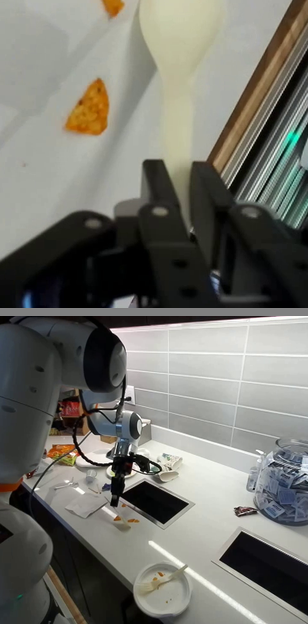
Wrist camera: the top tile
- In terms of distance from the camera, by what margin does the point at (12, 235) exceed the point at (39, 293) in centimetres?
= 10
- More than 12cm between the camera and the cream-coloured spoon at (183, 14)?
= yes
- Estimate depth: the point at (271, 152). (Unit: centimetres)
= 45
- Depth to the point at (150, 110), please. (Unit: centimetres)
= 24
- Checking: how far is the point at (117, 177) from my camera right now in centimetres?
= 24
